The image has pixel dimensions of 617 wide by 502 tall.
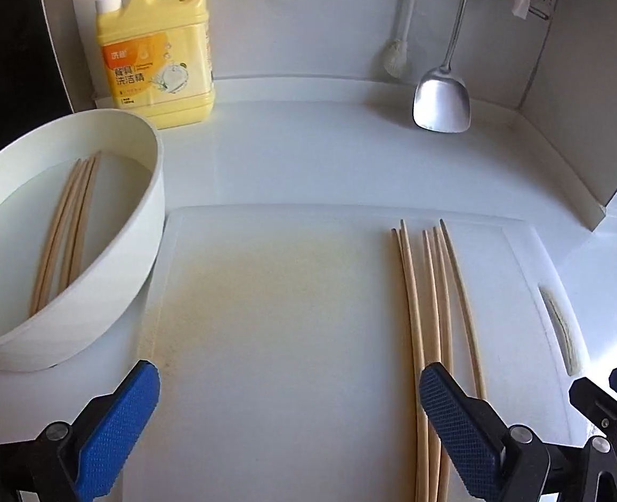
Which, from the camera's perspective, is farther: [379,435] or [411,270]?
[411,270]

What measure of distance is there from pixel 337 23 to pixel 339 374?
0.443 metres

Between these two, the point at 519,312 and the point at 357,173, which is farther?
the point at 357,173

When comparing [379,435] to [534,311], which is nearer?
[379,435]

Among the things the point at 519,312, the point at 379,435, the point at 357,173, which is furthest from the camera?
the point at 357,173

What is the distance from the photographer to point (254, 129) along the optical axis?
39.6 cm

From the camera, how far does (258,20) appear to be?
1.203ft

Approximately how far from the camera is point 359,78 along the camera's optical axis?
1.477 feet

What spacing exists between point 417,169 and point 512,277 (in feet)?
0.562

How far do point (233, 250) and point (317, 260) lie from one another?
0.069m

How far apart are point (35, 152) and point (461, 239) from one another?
484 mm

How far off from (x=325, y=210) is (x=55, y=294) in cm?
24.6

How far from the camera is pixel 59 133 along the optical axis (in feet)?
0.929

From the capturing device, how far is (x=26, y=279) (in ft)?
0.680

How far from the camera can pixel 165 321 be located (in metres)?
0.214

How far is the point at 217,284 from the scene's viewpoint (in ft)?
0.779

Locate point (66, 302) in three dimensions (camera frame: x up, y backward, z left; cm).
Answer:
(-2.7, -14.8, 13.8)

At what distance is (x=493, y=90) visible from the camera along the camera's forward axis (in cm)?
46.9

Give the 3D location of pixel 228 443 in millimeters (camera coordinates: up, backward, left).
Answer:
(-115, -168, 47)

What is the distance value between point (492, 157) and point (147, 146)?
45.8 centimetres

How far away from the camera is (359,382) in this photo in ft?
0.652

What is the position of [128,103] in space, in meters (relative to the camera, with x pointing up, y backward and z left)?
(0.195, -0.344, 0.228)

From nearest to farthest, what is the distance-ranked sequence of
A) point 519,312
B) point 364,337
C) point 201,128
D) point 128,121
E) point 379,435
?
point 379,435 < point 364,337 < point 519,312 < point 128,121 < point 201,128
